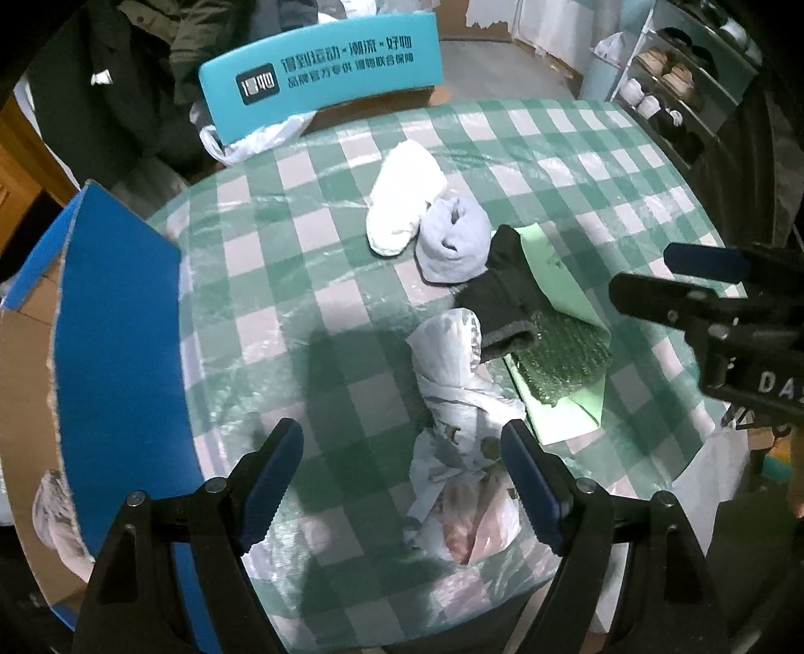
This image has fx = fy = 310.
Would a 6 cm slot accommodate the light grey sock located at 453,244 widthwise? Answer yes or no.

yes

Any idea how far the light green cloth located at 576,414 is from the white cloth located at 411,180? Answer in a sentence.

The distance of the light green cloth located at 576,414 from the white cloth located at 411,180 is about 20 cm.

